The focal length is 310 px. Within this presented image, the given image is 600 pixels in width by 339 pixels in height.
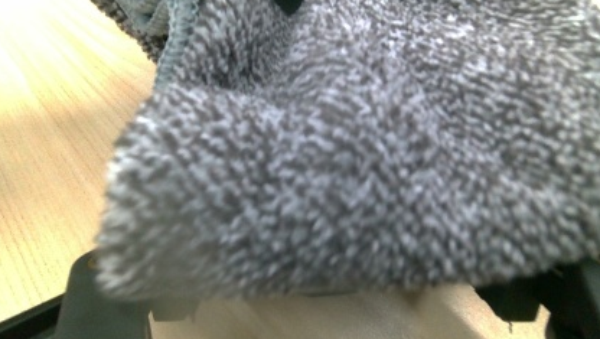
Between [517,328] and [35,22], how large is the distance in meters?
0.25

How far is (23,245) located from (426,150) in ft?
0.42

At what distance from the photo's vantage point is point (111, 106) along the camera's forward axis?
0.13 m

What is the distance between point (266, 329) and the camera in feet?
0.29

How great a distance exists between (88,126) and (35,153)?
0.070 feet

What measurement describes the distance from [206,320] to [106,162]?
0.07m

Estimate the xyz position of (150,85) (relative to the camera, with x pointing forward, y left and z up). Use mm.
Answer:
(139, 66, 37)

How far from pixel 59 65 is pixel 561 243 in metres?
0.19

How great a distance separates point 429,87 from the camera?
0.06 m

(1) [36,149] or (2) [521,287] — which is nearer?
(2) [521,287]

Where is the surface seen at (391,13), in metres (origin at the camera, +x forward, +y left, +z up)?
(0.063, -0.018, 0.031)

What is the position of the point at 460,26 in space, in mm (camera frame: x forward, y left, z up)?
(62, -32, 28)

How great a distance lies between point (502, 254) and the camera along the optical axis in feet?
0.15

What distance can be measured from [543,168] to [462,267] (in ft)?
0.07

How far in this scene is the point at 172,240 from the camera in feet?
0.14

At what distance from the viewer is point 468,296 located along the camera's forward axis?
0.307ft

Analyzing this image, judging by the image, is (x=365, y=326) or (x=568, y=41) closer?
(x=568, y=41)

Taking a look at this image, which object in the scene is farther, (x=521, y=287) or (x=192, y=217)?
(x=521, y=287)

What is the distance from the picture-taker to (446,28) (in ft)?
0.20

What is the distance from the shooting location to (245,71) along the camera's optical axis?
5.9 cm

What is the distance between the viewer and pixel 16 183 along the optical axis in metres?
0.12

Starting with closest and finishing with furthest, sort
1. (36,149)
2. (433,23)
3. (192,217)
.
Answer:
(192,217) → (433,23) → (36,149)

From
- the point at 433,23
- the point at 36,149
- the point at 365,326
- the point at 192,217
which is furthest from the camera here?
the point at 36,149
